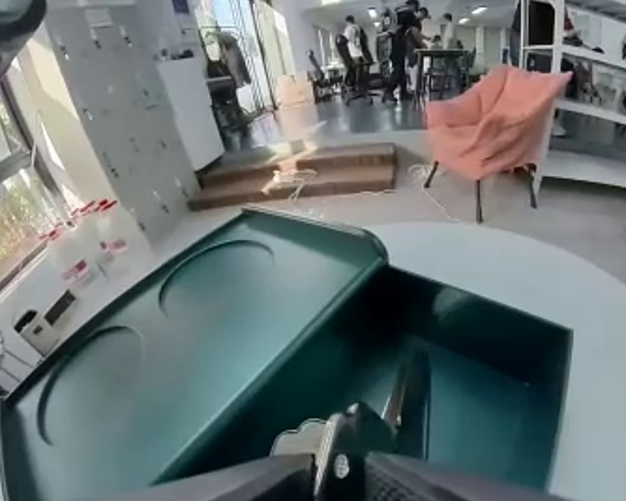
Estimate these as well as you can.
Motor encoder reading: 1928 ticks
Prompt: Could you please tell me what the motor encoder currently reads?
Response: The motor encoder reads 1928 ticks.

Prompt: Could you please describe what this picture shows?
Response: A dark green container with its lid resting at an angle across it sits on a round white table, with a gripper in the foreground and a bright room with a pink chair, brown steps and several people in the background.

Prompt: Let me check the distance from the pink armchair @ (503, 115) to point (265, 196). Answer in centimetres. No need to be exact.
Response: Just about 171 cm.

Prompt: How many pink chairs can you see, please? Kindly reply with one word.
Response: One

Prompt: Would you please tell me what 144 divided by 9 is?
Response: It is 16.

